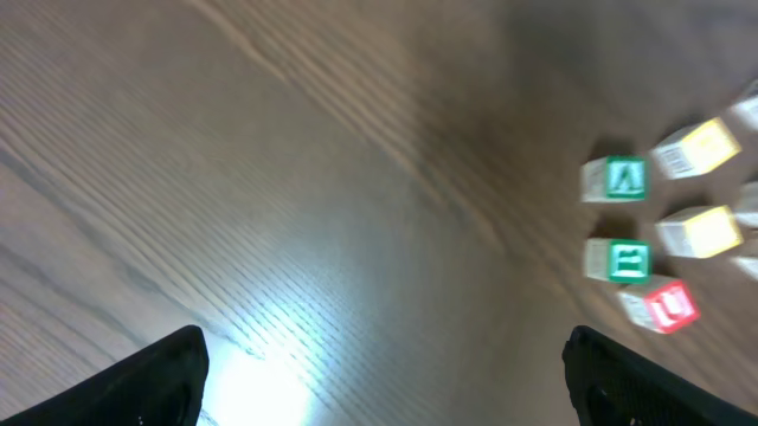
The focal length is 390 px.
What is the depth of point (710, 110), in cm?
30.8
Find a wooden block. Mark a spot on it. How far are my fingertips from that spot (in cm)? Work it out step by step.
Where the fingertips would meet: at (377, 349), depth ≈ 9.5 cm
Wooden block: at (659, 303), depth ≈ 27.2 cm
Ahead = object depth - fingertip depth = 27.2 - 9.5 = 17.7 cm
Right of the fingertips ≈ 19.9 cm
Down from the fingertips ≈ 3.1 cm
Distance = sqrt(ahead^2 + right^2 + down^2) = sqrt(17.7^2 + 19.9^2 + 3.1^2) = 26.8 cm
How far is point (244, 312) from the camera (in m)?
0.30
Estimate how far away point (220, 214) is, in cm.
30.5
